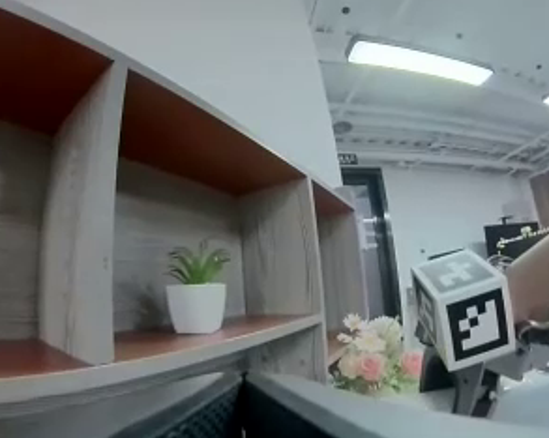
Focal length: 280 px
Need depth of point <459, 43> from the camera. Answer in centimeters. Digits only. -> 201.6
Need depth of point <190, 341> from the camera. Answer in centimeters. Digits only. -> 21.0
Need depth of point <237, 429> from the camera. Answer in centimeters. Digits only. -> 9.3
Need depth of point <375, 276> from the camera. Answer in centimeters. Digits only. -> 357.8
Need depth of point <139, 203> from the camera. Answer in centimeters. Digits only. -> 31.7
